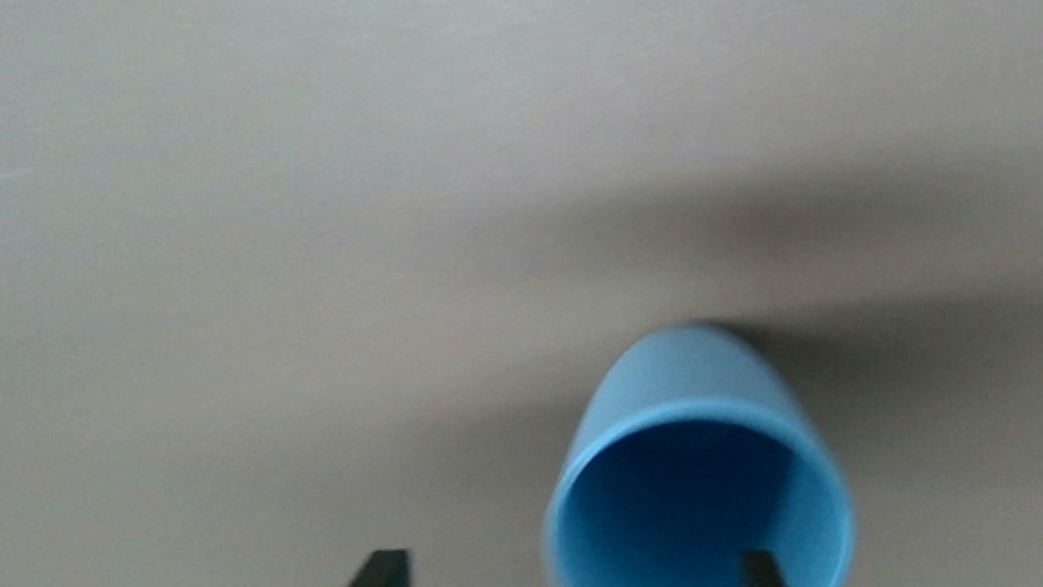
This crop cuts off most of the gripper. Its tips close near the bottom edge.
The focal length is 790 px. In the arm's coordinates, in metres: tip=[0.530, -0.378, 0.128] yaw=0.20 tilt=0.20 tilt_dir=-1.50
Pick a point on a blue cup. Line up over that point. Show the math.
Blue cup: pixel (701, 494)
Spot straight below the gripper: (593, 420)
Error right in the image ≈ 0.036 m
Error up in the image ≈ -0.044 m
Image right, in the arm's axes = (cos(yaw), sin(yaw)) = (cos(0.20), sin(0.20)) = (0.980, 0.199)
Image up, in the arm's axes = (-sin(yaw), cos(yaw)) = (-0.199, 0.980)
Move = error right × image right + error up × image up = 0.036 × (0.980, 0.199) + (-0.044) × (-0.199, 0.980) = (0.044, -0.036) m
New position = tip + move = (0.530, -0.378) + (0.044, -0.036) = (0.574, -0.414) m
Length of the move = √(0.044² + (-0.036)²) = 0.057 m
Lined up before the move (within 0.02 m)? 0.057 ≥ 0.02, so no
